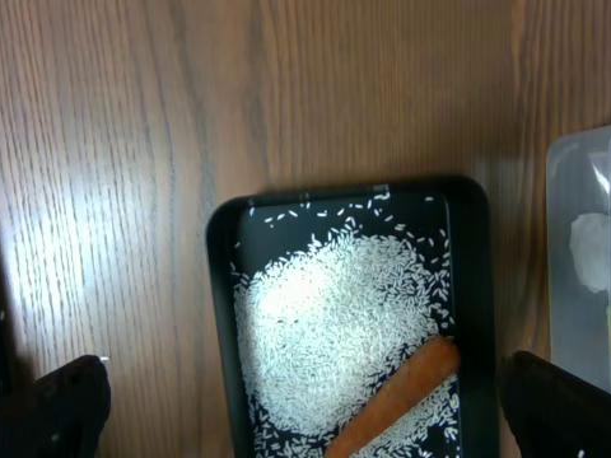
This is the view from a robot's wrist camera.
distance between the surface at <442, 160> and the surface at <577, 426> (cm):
26.1
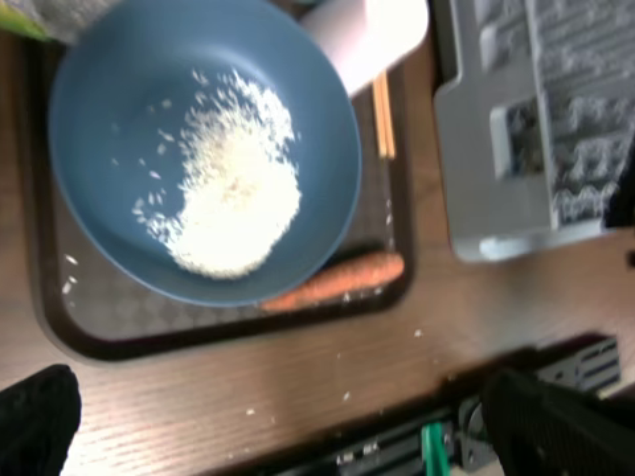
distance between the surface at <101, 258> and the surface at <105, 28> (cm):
13.7
